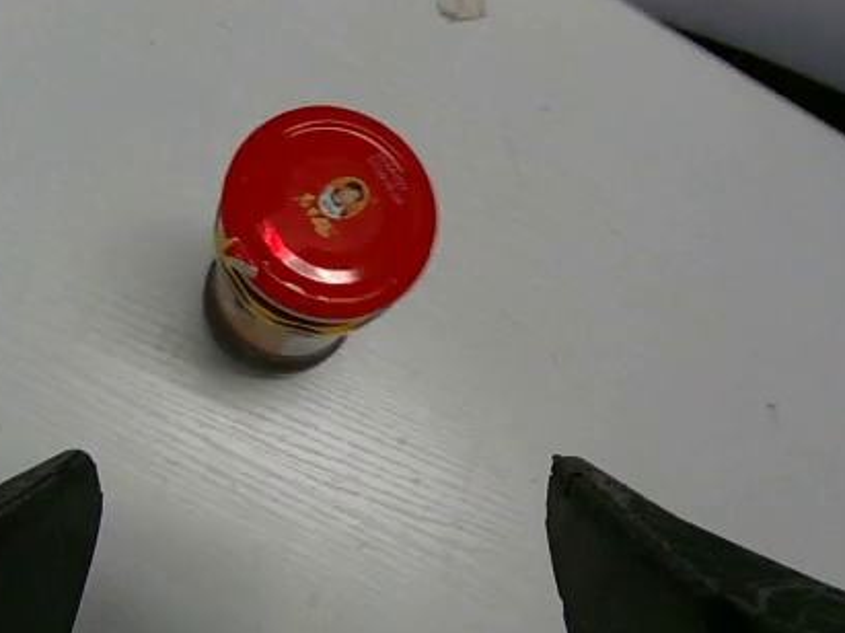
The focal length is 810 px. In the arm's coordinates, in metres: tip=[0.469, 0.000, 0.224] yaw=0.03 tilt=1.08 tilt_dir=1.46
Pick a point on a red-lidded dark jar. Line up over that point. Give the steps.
Red-lidded dark jar: pixel (325, 237)
Going straight down, the gripper lands at: (213, 504)
Gap right in the image ≈ 0.018 m
Gap up in the image ≈ 0.072 m
Image right, in the arm's axes = (cos(yaw), sin(yaw)) = (cos(0.03), sin(0.03)) = (1.000, 0.030)
Image up, in the arm's axes = (-sin(yaw), cos(yaw)) = (-0.030, 1.000)
Move = gap right × image right + gap up × image up = 0.018 × (1.000, 0.030) + 0.072 × (-0.030, 1.000) = (0.016, 0.073) m
Target = tip + move = (0.469, 0.000) + (0.016, 0.073) = (0.485, 0.073) m
Distance to move = √(0.016² + 0.073²) = 0.075 m
Lined up to begin with (within 0.02 m)? 0.075 ≥ 0.02, so no
